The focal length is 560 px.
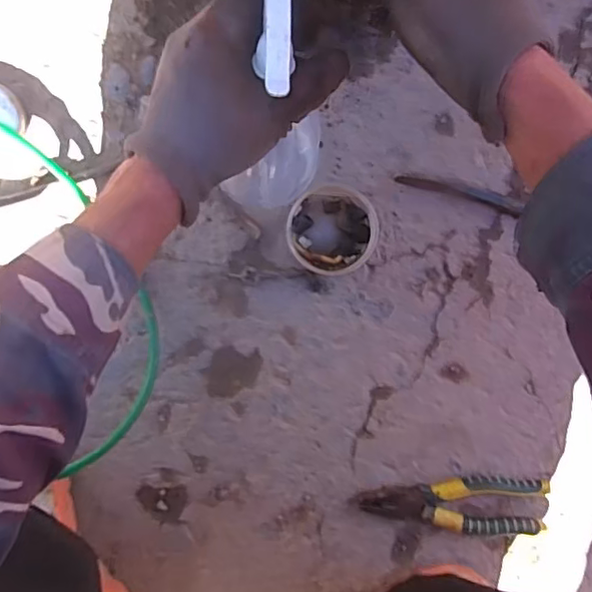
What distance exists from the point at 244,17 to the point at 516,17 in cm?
15.2

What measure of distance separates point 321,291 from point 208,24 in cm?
30.6

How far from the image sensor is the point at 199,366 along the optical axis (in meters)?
0.576

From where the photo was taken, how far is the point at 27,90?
0.540 m

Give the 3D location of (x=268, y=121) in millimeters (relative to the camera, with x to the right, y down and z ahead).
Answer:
(-16, -103, 324)

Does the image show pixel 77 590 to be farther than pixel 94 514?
No

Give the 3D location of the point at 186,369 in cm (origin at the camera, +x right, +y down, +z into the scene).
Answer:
(-10.6, 7.0, 57.6)

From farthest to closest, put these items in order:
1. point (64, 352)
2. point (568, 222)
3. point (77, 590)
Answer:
point (77, 590)
point (64, 352)
point (568, 222)

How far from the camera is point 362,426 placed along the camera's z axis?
0.586 m

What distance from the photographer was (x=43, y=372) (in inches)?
12.27

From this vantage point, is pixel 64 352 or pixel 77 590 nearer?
pixel 64 352

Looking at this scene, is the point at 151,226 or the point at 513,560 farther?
the point at 513,560

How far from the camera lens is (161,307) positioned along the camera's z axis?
1.866 feet

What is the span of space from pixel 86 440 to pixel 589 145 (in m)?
0.504

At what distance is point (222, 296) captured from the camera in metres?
0.572

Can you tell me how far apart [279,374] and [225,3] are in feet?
1.187

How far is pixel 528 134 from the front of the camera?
27.2 cm

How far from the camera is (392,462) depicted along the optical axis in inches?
23.22

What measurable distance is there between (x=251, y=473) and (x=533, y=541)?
0.303 meters

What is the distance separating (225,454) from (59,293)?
0.326 m

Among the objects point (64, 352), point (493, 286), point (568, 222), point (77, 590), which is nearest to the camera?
point (568, 222)

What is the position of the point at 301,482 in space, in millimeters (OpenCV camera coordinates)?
(7, 185, 594)

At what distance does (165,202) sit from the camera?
1.073ft
